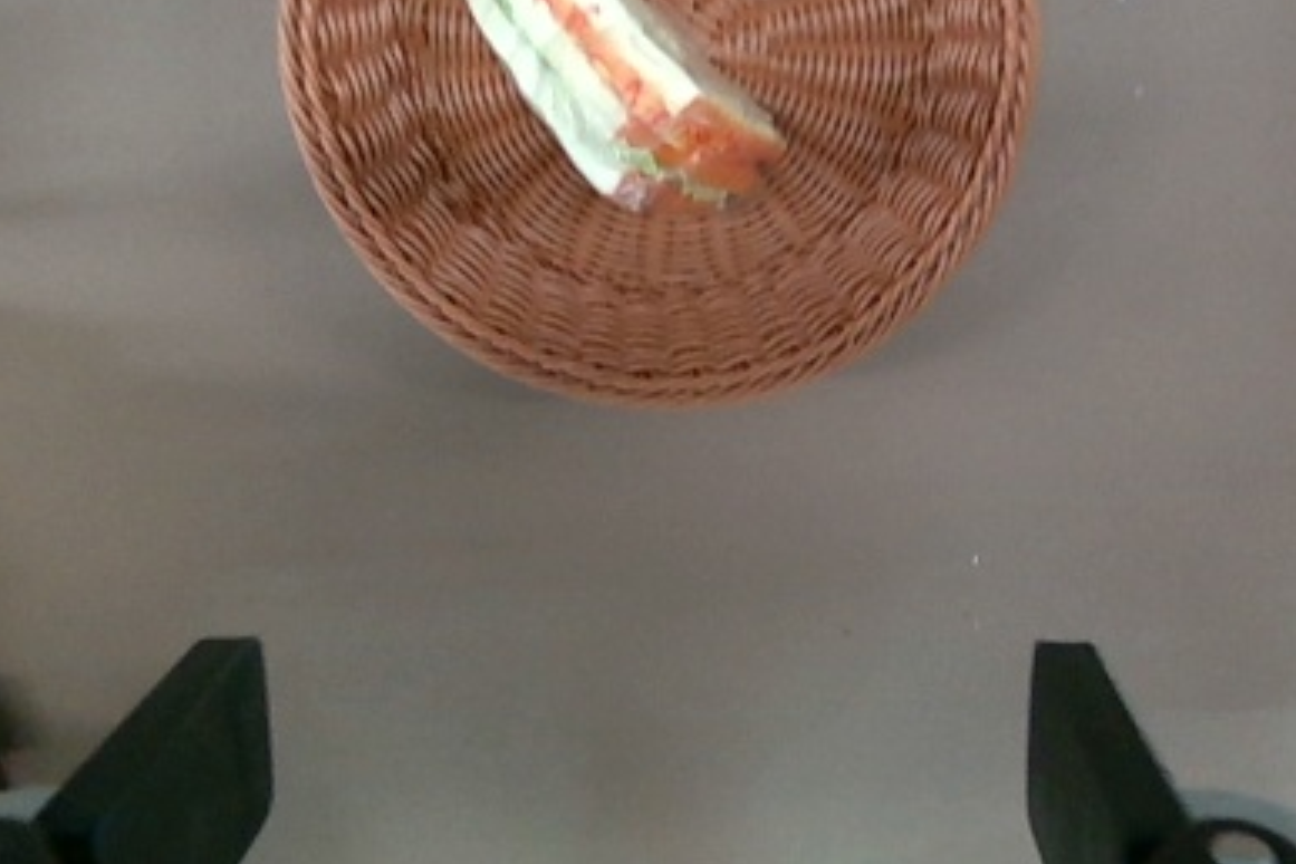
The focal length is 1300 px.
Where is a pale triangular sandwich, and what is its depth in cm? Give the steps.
Pixel: (604, 55)
Endpoints: (546, 125), (652, 13)
Span in pixels = √((652 − 546)² + (125 − 13)²) = 154 px
Physical span ≈ 5.6 cm
Depth = focal length × physical span ÷ span in pixels = 1300 × 5.6 ÷ 154 = 47.3 cm
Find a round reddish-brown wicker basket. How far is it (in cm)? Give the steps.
Pixel: (380, 142)
Endpoints: (279, 28), (1036, 28)
Span in pixels = 1036 − 279 = 757 px
Physical span ≈ 29.2 cm
Depth = focal length × physical span ÷ span in pixels = 1300 × 29.2 ÷ 757 = 50.1 cm
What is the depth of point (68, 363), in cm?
59.1
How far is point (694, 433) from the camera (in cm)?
61.0
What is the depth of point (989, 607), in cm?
64.2
